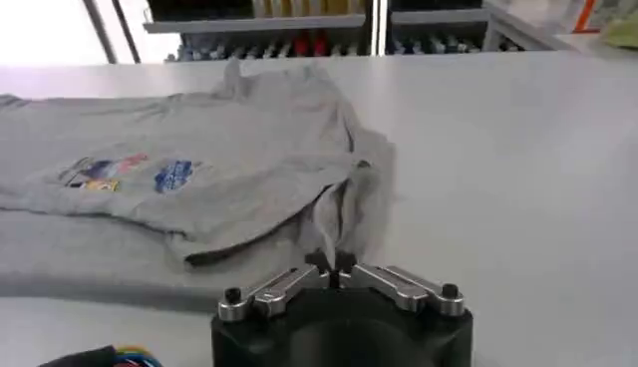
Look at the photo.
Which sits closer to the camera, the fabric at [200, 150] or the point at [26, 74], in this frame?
fabric at [200, 150]
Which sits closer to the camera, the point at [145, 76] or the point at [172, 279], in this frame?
point at [172, 279]
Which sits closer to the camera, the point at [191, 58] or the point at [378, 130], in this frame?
point at [378, 130]
